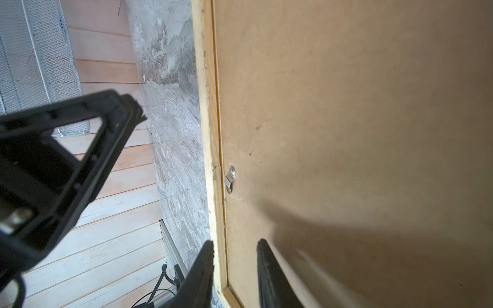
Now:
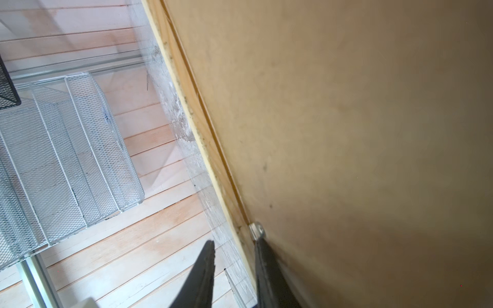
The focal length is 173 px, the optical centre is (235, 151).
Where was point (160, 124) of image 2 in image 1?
[124, 59]
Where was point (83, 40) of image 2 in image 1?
out of view
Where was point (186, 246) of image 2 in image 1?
[125, 191]
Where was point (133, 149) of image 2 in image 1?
[86, 75]
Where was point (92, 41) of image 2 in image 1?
out of view
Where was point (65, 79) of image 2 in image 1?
out of view
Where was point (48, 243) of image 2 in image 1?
out of view
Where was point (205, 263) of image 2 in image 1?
on the gripper
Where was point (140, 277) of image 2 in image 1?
hidden
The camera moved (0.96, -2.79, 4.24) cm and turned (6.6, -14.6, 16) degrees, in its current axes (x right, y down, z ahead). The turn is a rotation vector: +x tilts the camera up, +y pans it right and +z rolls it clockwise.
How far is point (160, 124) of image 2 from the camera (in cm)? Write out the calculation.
Match in image 1: (124, 59)
Lens distortion: small, but non-square pixels can throw off triangulation
Estimated depth ≈ 57.8 cm
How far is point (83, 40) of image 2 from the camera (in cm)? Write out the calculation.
Match in image 1: out of view, so can't triangulate
Estimated depth ≈ 43.9 cm
